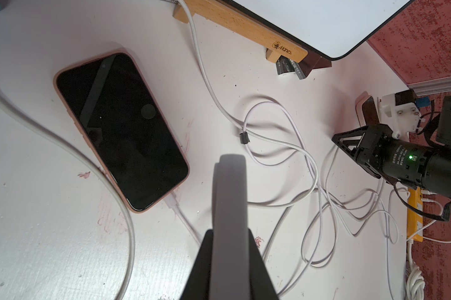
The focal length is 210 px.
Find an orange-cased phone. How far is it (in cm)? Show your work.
Pixel: (123, 132)
Opposite edges: (87, 62), (162, 197)
Span in pixels = √((162 - 87)² + (197 - 62)²) = 154 px
Real span ≈ 15.0 cm
Distance = focal length × real span / span in pixels = 210 × 15.0 / 154 = 20.5 cm
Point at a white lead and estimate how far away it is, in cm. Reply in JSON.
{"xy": [180, 219], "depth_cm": 24.4}
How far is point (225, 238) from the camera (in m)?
0.065
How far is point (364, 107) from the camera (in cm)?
49.1
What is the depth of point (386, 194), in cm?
54.5
